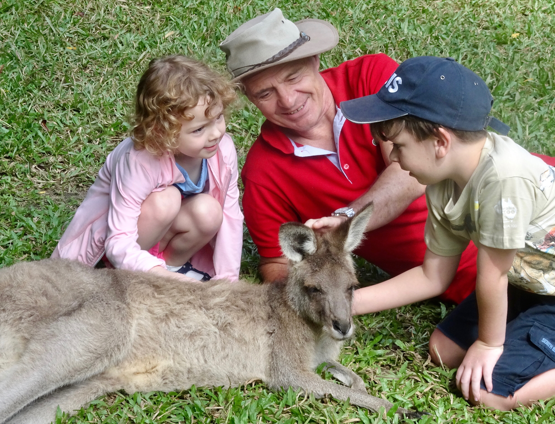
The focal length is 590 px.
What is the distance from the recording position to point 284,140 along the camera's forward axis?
420 centimetres

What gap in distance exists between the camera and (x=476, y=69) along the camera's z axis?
21.8 feet

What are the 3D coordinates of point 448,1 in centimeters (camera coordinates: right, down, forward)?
(227, -280, 781)

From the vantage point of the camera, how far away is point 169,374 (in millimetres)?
3305

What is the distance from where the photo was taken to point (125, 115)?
6031 mm

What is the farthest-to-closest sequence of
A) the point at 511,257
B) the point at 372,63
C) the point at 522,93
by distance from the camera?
the point at 522,93
the point at 372,63
the point at 511,257

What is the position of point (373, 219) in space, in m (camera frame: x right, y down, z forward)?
(0.62, 0.05, 3.81)

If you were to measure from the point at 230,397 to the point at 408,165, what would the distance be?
1.59 metres

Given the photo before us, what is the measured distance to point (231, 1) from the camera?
24.5 feet

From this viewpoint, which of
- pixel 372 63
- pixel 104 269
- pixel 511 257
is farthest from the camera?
pixel 372 63

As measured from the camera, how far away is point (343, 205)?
4.27 meters

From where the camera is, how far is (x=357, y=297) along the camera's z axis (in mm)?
3561

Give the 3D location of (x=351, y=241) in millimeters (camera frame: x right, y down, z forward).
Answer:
(429, 170, 3414)

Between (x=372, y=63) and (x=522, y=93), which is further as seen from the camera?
(x=522, y=93)

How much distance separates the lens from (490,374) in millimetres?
3221

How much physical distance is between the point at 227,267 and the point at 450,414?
1758 mm

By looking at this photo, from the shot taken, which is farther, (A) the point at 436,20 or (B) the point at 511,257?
(A) the point at 436,20

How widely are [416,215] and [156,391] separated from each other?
7.05 feet

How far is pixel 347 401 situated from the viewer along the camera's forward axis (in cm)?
319

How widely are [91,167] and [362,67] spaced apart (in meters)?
2.78

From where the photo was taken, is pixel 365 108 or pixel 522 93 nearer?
pixel 365 108

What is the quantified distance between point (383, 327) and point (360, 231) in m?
0.98

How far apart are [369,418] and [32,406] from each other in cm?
178
